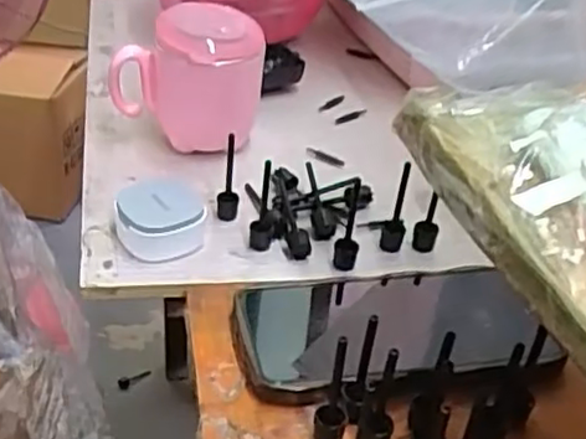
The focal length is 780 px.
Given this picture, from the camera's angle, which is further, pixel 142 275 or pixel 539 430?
pixel 142 275

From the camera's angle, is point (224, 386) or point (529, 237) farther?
point (224, 386)

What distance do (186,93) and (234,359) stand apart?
0.252m

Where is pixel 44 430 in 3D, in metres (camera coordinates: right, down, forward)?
(-0.235, 0.202, 0.710)

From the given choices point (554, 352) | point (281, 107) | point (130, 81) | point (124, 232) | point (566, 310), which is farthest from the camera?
point (281, 107)

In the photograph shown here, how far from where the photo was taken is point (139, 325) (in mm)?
1432

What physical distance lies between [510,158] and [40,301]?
0.854m

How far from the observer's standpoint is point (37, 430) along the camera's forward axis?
2.360 ft

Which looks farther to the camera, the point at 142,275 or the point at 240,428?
the point at 142,275

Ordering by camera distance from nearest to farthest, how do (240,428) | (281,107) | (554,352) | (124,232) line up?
(240,428), (554,352), (124,232), (281,107)

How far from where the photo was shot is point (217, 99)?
1.988ft

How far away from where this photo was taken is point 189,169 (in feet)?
1.823

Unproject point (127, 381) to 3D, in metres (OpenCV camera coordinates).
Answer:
(-0.283, 0.278, 1.303)

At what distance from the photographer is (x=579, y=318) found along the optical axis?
26.3 cm

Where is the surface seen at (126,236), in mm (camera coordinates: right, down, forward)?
(-105, 11, 480)

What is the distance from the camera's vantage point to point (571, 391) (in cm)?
42.3

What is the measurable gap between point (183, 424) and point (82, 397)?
0.595 m

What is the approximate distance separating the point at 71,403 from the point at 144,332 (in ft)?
2.435

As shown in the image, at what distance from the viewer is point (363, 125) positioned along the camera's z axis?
64.3cm

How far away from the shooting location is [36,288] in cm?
104.6

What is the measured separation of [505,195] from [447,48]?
0.225 metres

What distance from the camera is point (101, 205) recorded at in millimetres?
524

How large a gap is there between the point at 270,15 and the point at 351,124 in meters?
0.132
